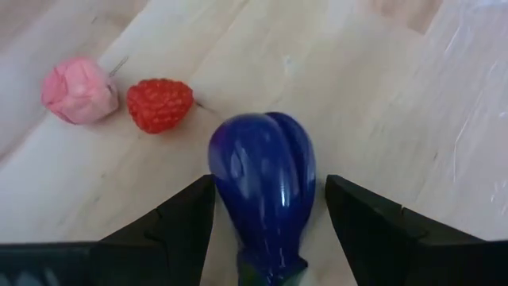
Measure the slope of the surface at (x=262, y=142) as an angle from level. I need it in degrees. 7 degrees
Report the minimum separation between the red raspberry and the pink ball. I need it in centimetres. 1 cm
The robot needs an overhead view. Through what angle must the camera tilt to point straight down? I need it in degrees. 15 degrees
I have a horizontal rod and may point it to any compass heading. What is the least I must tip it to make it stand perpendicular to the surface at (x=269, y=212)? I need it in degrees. 72 degrees
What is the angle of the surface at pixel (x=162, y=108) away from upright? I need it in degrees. 70 degrees
